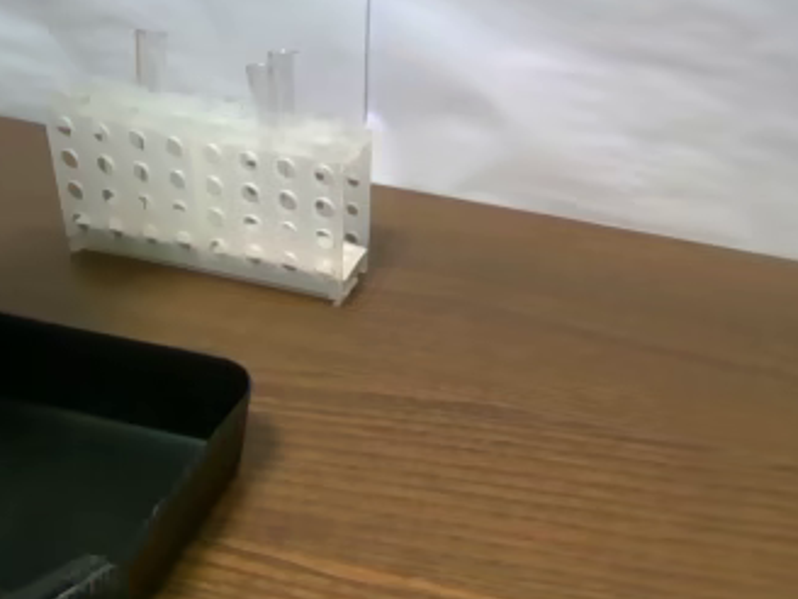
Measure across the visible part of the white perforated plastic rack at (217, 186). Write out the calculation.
Physical span ≈ 18.9 cm
Edges: (48, 133), (368, 198)
Apparent span = √((368 − 48)² + (198 − 133)²) = 327 px
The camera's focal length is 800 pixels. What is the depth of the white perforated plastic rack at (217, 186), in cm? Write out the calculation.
Depth = focal length × physical span ÷ apparent span = 800 × 18.9 ÷ 327 = 46.2 cm
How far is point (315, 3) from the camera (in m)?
0.571
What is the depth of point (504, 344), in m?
0.472
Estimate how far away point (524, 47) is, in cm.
56.9
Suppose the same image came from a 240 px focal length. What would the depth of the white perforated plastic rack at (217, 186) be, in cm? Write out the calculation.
Depth = focal length × physical span ÷ apparent span = 240 × 18.9 ÷ 327 = 13.9 cm
